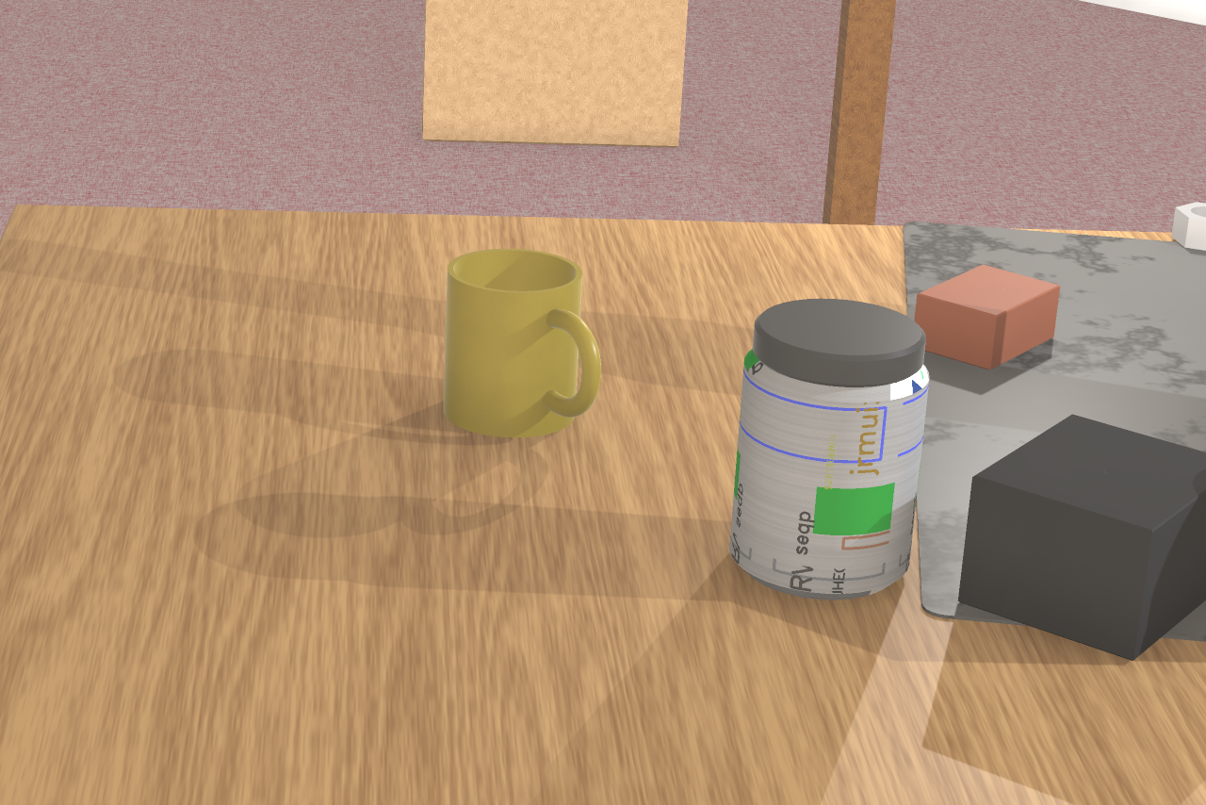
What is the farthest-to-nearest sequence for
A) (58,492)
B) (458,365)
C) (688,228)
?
(688,228)
(458,365)
(58,492)

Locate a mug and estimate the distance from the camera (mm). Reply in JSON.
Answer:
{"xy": [516, 344], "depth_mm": 1271}

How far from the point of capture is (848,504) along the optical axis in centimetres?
111.1

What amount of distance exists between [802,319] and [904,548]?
0.11 metres

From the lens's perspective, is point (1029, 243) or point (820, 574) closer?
point (820, 574)

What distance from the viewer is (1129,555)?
1.08m

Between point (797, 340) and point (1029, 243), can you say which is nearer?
point (797, 340)

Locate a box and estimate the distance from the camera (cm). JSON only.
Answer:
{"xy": [986, 316], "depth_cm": 140.2}

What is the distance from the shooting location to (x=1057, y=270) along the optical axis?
5.192 feet

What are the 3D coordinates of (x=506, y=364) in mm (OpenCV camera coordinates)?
(-49, -19, 1275)

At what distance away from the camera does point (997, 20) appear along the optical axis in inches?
198.30

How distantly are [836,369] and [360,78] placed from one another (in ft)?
11.03

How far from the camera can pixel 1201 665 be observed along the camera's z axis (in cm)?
109.5

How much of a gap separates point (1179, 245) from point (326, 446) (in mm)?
649

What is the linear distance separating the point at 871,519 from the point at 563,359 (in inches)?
9.14

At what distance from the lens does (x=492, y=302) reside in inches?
49.77

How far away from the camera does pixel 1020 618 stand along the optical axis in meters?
1.12

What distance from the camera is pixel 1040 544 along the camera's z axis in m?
1.10

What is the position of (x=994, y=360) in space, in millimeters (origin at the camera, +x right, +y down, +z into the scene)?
(219, -23, 1411)
